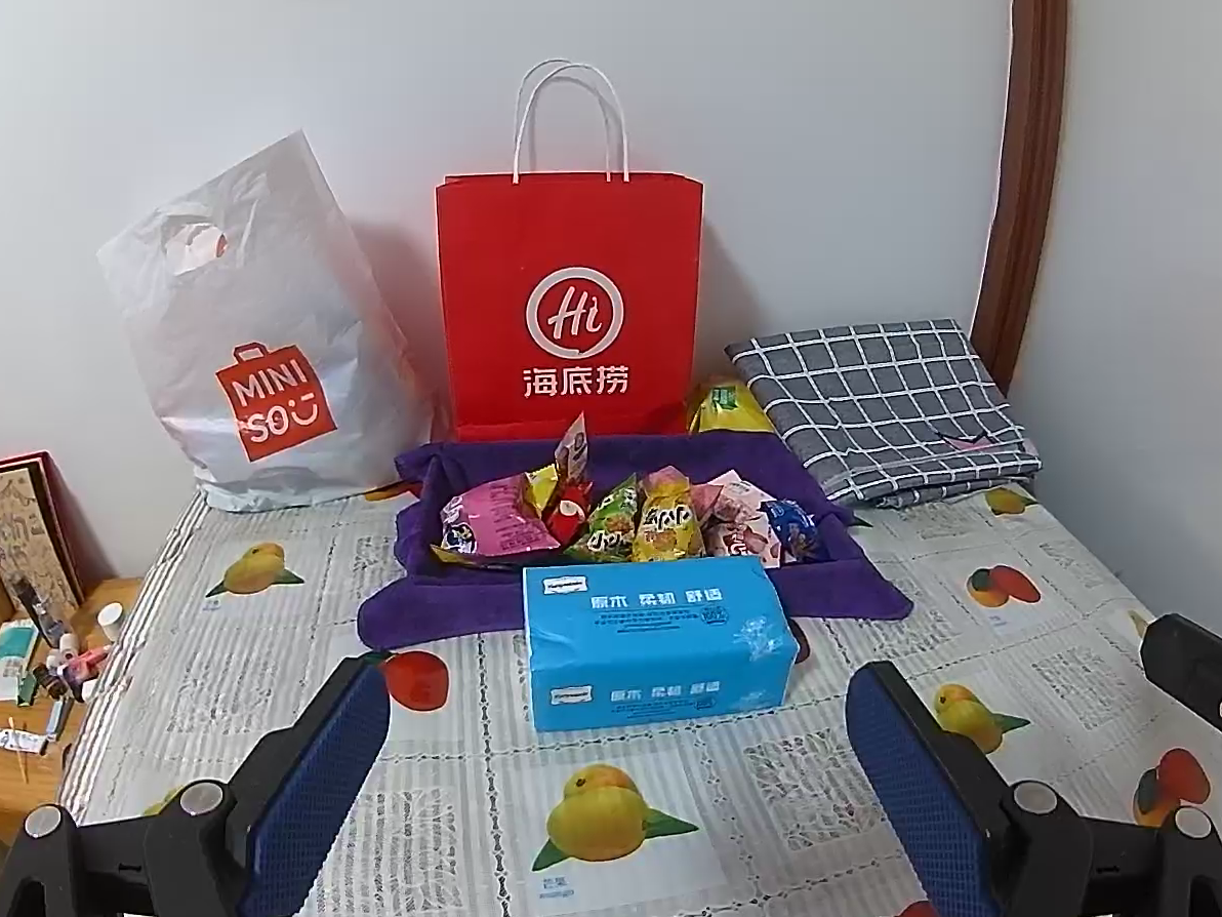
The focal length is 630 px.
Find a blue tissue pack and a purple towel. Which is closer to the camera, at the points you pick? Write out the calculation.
Blue tissue pack: at (654, 641), depth ≈ 33.9 cm
Purple towel: at (437, 599), depth ≈ 39.7 cm
Depths: 33.9 < 39.7
Closer: blue tissue pack
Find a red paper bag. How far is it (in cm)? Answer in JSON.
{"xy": [568, 275], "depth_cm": 50.7}
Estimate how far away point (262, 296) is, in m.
0.410
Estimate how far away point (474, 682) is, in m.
0.380
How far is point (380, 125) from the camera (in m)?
0.488
